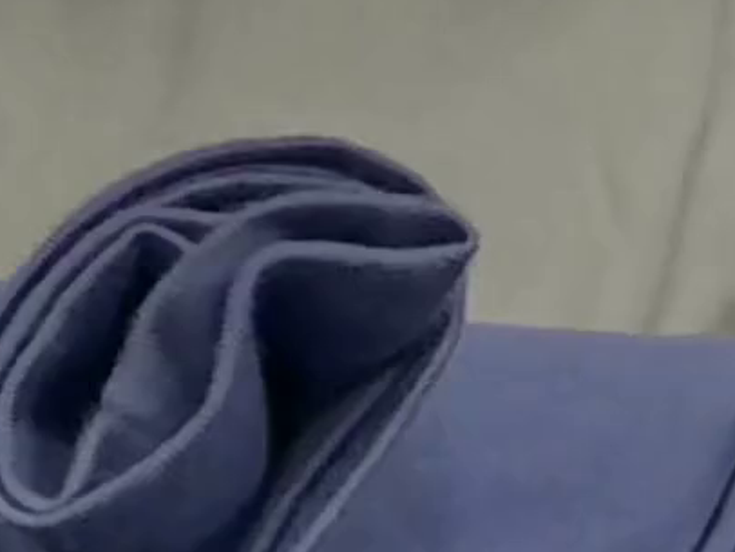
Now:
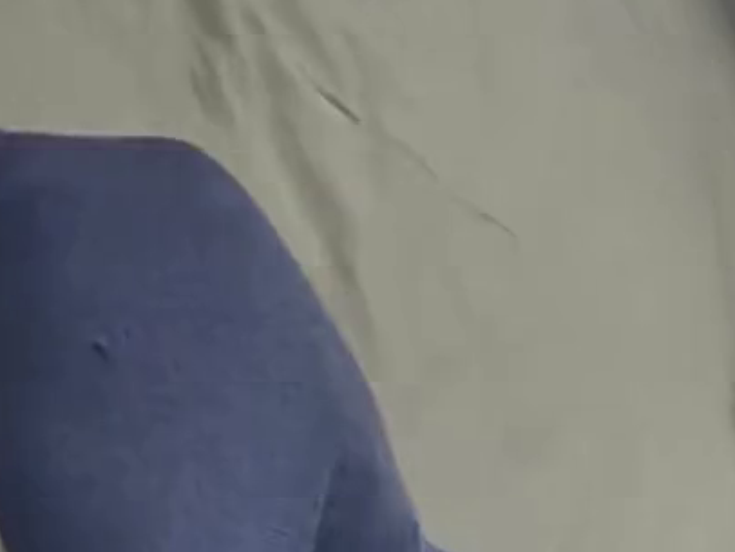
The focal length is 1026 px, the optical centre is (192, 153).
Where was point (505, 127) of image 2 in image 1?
out of view
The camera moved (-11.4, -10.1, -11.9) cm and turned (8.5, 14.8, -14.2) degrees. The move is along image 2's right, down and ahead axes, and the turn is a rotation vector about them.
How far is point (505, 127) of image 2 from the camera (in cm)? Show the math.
Same point in image 1: out of view, so can't triangulate
Depth ≈ 48.0 cm
